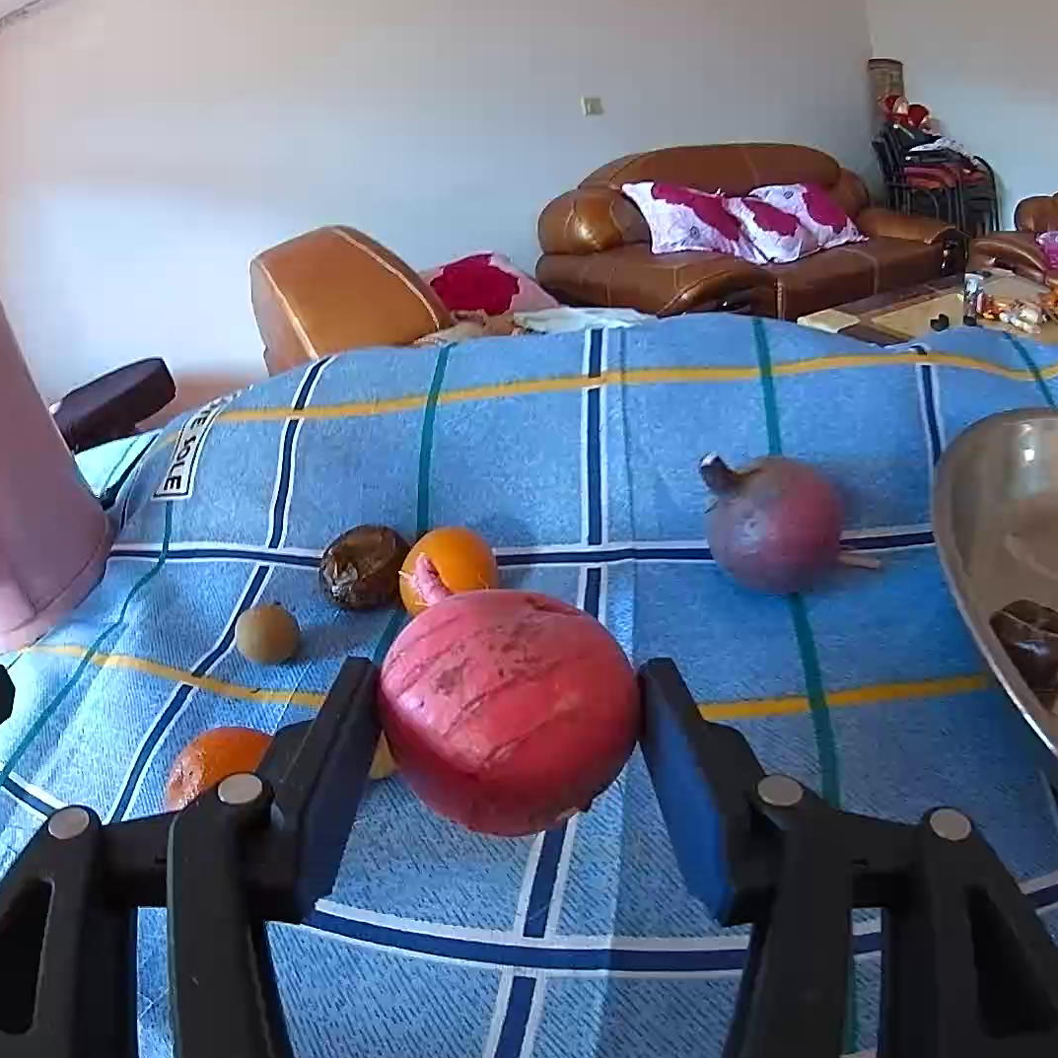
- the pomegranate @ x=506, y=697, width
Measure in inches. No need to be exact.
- 2 inches
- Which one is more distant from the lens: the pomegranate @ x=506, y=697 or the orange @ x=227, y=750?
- The orange
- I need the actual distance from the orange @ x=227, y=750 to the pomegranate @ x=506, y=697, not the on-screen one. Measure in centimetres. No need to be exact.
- 10 centimetres
